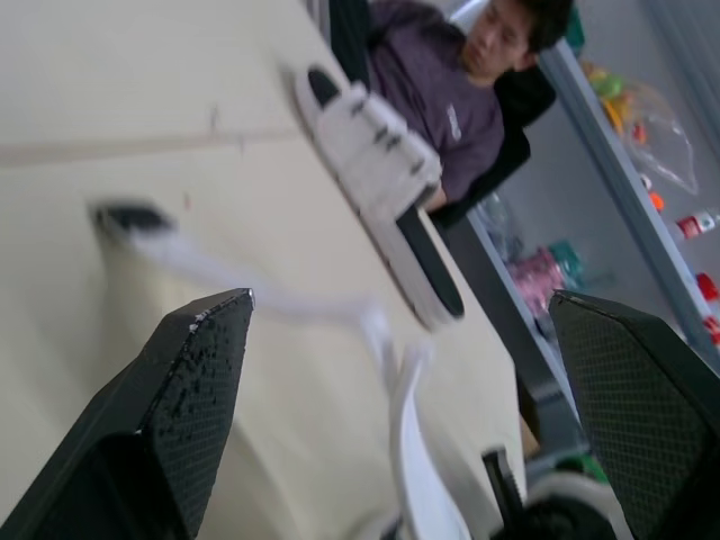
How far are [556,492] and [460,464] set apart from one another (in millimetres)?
80

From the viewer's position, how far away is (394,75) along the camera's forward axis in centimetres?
106.1

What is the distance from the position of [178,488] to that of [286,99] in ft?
1.151

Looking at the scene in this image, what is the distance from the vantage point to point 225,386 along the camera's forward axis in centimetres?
8.3

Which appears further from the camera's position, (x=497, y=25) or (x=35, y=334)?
(x=497, y=25)

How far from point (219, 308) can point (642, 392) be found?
7.2 cm

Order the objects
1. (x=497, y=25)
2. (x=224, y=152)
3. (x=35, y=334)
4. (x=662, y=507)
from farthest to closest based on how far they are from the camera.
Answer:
(x=497, y=25)
(x=224, y=152)
(x=35, y=334)
(x=662, y=507)

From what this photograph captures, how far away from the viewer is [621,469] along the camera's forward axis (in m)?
0.074

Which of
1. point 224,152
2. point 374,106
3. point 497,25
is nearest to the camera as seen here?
point 224,152

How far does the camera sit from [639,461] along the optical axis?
6.9 centimetres

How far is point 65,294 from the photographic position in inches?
4.57

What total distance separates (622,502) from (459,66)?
3.987 ft

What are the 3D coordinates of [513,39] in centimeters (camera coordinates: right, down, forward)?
(36.0, -55.2, 105.1)

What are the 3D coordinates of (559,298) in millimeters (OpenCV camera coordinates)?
(44, 6, 100)

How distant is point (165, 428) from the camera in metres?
0.060

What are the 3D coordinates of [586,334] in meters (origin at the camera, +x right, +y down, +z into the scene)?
(0.043, 0.012, 0.086)

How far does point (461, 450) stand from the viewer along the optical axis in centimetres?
32.1

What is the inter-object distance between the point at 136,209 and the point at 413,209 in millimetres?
315

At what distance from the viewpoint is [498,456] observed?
247mm

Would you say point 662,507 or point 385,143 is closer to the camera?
point 662,507

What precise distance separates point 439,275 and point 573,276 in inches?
47.62

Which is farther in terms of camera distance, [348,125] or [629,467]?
[348,125]

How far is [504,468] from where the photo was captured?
24.6 centimetres
